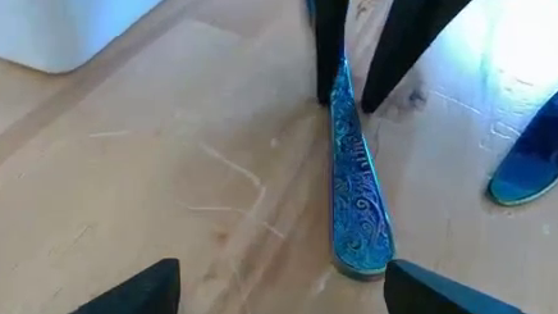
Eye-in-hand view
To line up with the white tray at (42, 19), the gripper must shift left.
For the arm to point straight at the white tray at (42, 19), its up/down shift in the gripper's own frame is seven centimetres up.
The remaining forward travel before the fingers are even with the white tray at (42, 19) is eight centimetres.
